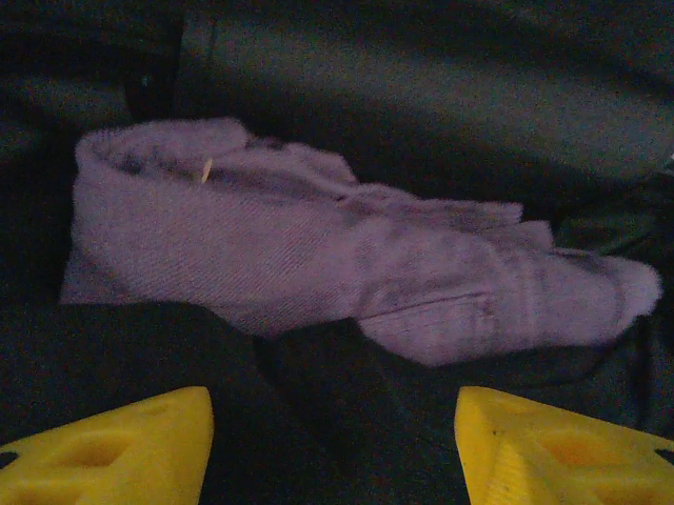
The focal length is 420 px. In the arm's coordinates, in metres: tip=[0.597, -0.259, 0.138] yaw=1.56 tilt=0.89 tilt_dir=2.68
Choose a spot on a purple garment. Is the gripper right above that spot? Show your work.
Purple garment: at (281, 244)
Going straight down, the gripper lands at: (297, 407)
Gap right in the picture ≈ -0.003 m
Gap up in the picture ≈ 0.049 m
Picture right, in the arm's axes = (cos(yaw), sin(yaw)) = (cos(1.56), sin(1.56)) = (0.011, 1.000)
Picture up, in the arm's axes = (-sin(yaw), cos(yaw)) = (-1.000, 0.011)
Move = gap right × picture right + gap up × picture up = -0.003 × (0.011, 1.000) + 0.049 × (-1.000, 0.011) = (-0.049, -0.002) m
New position = tip + move = (0.597, -0.259) + (-0.049, -0.002) = (0.548, -0.261) m
Length of the move = √((-0.049)² + (-0.002)²) = 0.049 m
Lined up (within 0.02 m)? 0.049 ≥ 0.02, so no
